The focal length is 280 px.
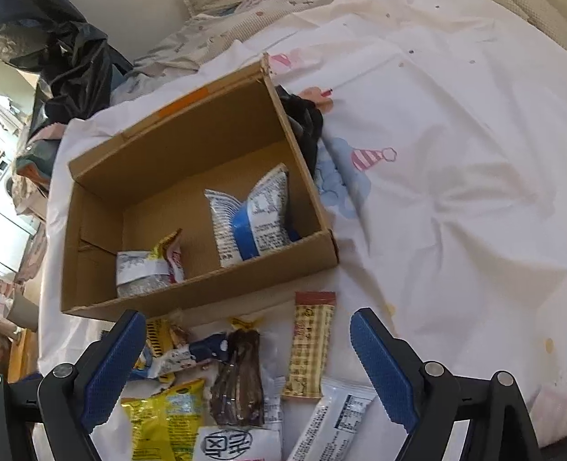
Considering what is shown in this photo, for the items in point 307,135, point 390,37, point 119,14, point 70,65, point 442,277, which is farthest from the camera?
point 119,14

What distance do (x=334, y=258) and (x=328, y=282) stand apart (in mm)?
25

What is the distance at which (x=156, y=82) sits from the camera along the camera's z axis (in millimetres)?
802

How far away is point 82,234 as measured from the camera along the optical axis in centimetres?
28.4

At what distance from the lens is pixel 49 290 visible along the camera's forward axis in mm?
377

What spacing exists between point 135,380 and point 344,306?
23.9cm

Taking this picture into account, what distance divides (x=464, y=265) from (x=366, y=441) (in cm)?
15.5

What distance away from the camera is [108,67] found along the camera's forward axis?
25.38 inches

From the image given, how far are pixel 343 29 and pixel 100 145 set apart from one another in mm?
537

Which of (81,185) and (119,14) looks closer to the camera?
(81,185)

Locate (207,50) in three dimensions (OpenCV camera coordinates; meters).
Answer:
(-0.225, -0.583, 0.746)

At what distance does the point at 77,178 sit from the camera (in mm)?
290

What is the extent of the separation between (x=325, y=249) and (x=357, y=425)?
13.3 centimetres

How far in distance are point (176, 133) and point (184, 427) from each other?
296 millimetres

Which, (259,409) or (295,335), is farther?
(295,335)

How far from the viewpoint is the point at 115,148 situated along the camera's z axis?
0.408 meters

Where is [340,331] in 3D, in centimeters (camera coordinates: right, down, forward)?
(4.8, 8.1, 21.7)

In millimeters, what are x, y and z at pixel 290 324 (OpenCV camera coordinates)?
(7, 82, 240)

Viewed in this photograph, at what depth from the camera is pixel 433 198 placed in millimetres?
244

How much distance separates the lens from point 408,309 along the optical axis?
202mm

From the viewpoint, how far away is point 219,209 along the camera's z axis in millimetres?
266

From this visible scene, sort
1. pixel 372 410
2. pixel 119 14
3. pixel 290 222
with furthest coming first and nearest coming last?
pixel 119 14, pixel 290 222, pixel 372 410

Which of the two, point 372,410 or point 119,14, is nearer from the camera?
point 372,410
